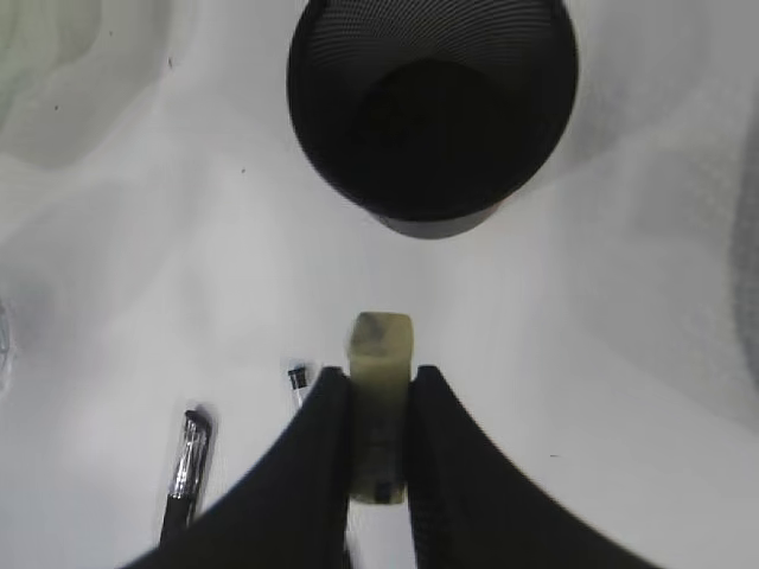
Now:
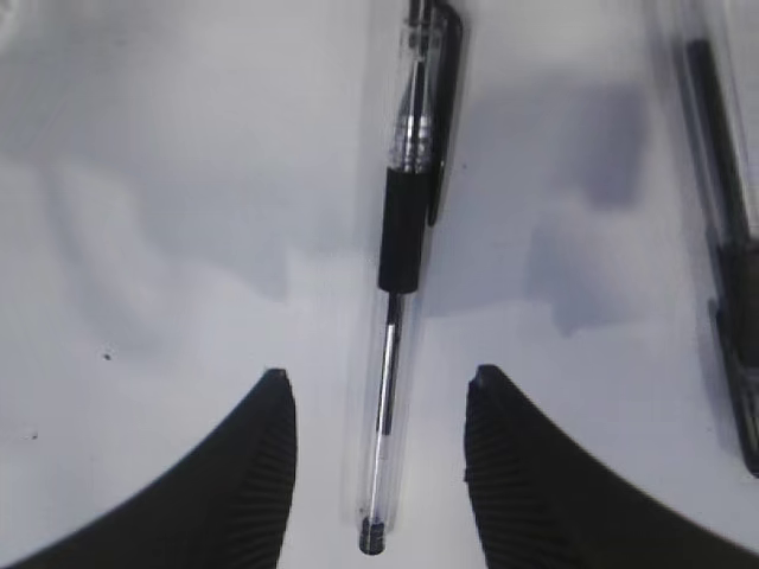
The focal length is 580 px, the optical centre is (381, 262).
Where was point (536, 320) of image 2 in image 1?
out of view
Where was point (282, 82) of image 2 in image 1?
[128, 440]
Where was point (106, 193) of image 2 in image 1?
[26, 486]
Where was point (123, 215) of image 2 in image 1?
[33, 499]
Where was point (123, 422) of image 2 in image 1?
out of view
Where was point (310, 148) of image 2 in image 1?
[136, 474]
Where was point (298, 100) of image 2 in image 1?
[134, 450]
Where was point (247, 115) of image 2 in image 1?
[108, 454]
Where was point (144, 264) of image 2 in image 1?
[37, 529]
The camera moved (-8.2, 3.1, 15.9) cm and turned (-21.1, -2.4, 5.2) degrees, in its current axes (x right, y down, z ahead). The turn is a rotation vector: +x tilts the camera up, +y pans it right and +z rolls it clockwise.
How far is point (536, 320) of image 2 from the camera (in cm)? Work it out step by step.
Same point in image 1: out of view, so can't triangulate
Depth ≈ 14.9 cm
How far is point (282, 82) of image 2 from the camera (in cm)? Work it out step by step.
Same point in image 1: (128, 440)
Lens distortion: small
Without the rotation = (128, 440) rotated by (21.1, 2.4, -5.2) degrees = (174, 240)
Shift in y = 240 − 82 = 158 px
Pixels from centre = 240 − 262 = -22 px
Depth = (focal length × move down − pixels from centre × move ahead) ÷ shift = (580 × 3.1 − (-22) × 15.9) ÷ 158 = (1798 − (-349.8)) ÷ 158 = 2147.8 ÷ 158 = 13.6 cm
